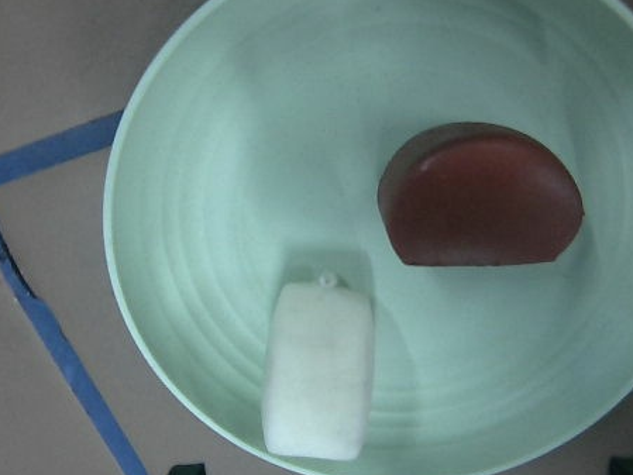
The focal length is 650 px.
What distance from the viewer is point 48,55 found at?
222 millimetres

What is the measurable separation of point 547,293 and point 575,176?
46 mm

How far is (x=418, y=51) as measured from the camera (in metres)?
0.21

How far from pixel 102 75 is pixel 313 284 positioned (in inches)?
3.99

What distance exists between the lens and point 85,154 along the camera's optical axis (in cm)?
23.5

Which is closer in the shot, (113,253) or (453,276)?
(113,253)

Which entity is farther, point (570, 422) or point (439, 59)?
point (570, 422)

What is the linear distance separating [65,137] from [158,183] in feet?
0.13

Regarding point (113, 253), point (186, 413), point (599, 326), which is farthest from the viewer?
point (186, 413)

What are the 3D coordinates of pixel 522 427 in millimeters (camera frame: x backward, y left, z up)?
(-250, -80, -74)

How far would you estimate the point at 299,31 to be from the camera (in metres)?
0.21

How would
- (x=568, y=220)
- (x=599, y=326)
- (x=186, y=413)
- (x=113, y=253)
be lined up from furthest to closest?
(x=186, y=413), (x=599, y=326), (x=113, y=253), (x=568, y=220)

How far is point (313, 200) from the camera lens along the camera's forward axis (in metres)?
0.23

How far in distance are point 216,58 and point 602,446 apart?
224 millimetres

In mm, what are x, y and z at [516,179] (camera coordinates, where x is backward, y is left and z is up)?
(-190, -59, 17)

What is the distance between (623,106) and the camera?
0.21 meters

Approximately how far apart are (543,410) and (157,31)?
0.20m

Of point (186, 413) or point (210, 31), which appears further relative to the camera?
point (186, 413)

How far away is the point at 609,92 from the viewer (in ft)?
0.68

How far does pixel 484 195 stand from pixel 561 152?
49mm

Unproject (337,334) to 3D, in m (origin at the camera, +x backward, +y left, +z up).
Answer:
(-0.222, -0.007, -0.033)

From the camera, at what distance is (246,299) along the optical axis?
24.8 centimetres

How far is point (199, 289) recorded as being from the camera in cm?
24.4
